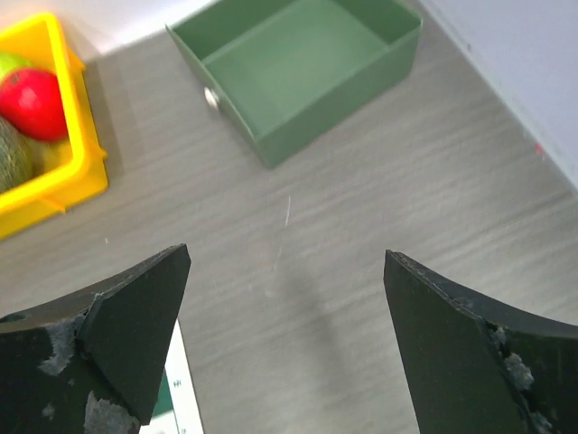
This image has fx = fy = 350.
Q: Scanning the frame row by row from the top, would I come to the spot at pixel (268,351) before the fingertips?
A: no
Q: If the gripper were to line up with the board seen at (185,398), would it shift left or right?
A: left
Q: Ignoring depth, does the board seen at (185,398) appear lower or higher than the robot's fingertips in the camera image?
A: lower
